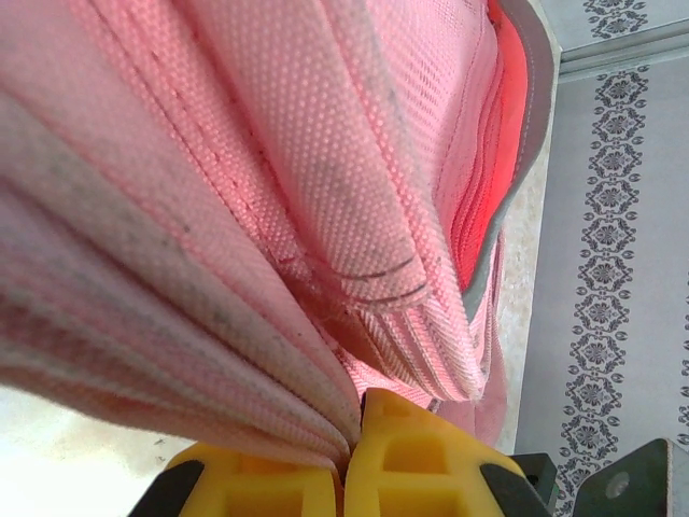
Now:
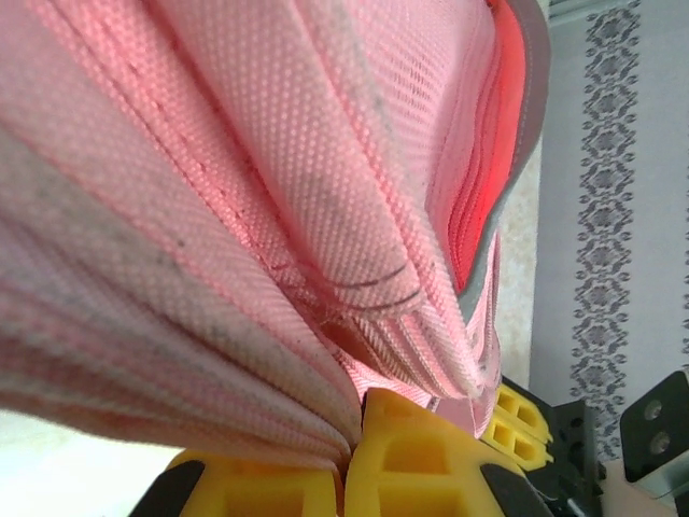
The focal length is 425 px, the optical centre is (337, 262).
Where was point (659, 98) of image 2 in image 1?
[664, 160]
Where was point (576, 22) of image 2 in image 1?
[586, 80]
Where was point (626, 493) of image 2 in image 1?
out of view
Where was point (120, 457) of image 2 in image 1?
[53, 481]
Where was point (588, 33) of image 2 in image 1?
[597, 92]
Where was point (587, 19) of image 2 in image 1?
[597, 79]
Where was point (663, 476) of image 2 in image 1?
out of view
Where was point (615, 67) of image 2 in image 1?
[622, 126]
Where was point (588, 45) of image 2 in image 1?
[596, 103]
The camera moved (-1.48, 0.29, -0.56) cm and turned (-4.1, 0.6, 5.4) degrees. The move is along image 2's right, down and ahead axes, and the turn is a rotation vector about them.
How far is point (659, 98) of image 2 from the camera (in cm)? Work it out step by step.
In image 1: (664, 160)
Lens distortion: small
Corrected for the turn = (664, 160) rotated by (4.1, -0.6, -5.4) degrees = (652, 97)
Parallax in x = 652 - 659 = -7 px, too small to triangulate
Estimated depth ≈ 61.1 cm
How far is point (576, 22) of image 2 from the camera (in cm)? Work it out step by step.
In image 1: (586, 80)
Lens distortion: small
Corrected for the turn = (586, 80) rotated by (4.1, -0.6, -5.4) degrees = (569, 21)
Parallax in x = 569 - 576 = -7 px, too small to triangulate
Estimated depth ≈ 69.2 cm
